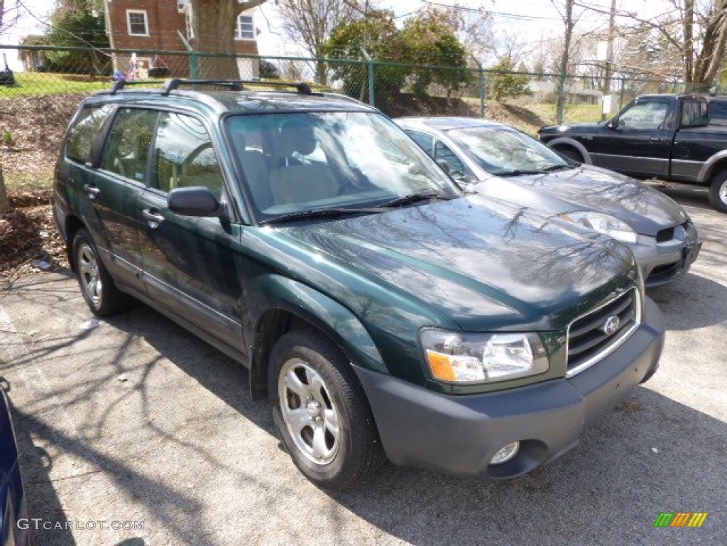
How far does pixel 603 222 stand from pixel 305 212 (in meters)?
2.96

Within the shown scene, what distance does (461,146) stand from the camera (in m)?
5.82

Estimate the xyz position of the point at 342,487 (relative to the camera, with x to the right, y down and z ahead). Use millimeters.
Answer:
(-96, 983, 2584)

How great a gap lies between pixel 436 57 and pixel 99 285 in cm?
1626

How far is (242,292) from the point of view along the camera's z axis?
9.51ft

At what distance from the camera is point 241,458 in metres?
2.98

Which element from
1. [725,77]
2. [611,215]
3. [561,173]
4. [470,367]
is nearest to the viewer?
[470,367]

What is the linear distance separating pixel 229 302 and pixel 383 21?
17361 millimetres

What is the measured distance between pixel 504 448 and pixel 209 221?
1.90 metres

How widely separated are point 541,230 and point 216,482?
84.0 inches

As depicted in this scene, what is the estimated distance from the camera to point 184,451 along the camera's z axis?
3.05 meters

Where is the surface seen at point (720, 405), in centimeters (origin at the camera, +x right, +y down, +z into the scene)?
(213, 79, 336)

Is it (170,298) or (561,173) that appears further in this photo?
(561,173)

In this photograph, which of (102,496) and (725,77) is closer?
(102,496)

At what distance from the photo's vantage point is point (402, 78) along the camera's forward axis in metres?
16.2

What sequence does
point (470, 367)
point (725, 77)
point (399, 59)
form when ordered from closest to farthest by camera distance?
point (470, 367)
point (399, 59)
point (725, 77)

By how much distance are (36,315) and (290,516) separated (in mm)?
3490

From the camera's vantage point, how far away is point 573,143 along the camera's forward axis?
9.89 metres

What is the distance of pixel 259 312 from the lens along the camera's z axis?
2.78 metres

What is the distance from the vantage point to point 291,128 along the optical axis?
3359 mm

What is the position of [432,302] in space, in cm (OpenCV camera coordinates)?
(27, 12, 223)

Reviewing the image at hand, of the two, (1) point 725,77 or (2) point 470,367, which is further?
(1) point 725,77

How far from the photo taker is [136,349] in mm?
4230
